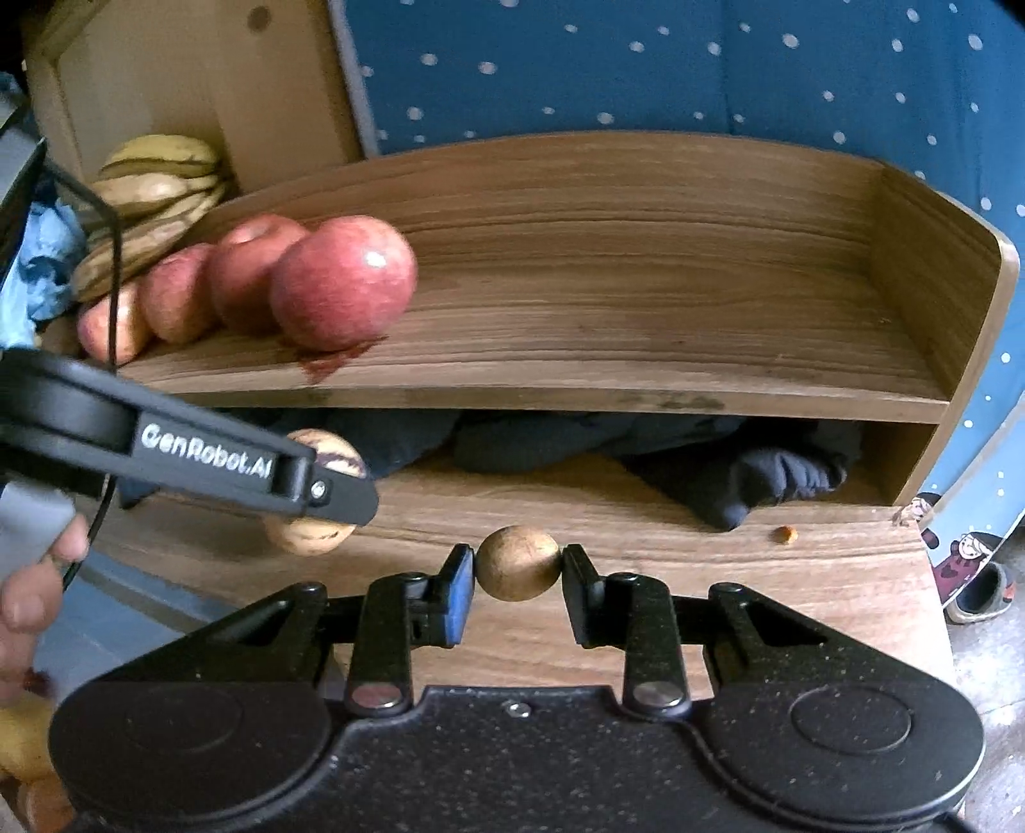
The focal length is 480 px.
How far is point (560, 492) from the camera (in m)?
0.221
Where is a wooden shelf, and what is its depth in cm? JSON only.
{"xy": [641, 321], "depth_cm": 19.1}
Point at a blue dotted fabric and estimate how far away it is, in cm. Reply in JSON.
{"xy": [641, 65], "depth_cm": 17.0}
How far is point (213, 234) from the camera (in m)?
0.250
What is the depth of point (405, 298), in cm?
20.2
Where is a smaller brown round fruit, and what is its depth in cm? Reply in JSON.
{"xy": [519, 562], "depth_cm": 13.3}
